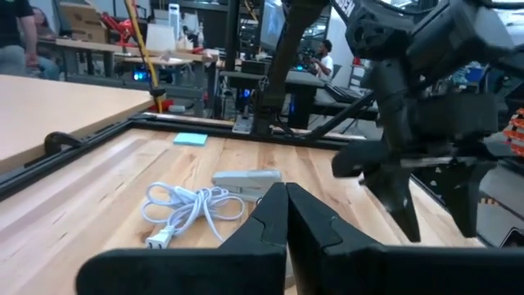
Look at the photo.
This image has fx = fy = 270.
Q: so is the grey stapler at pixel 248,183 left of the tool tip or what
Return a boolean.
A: true
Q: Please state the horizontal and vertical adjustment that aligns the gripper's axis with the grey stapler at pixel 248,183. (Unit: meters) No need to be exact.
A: 0.04 left, 0.14 down
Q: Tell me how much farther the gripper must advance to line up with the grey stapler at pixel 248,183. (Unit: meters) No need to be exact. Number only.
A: 0.29
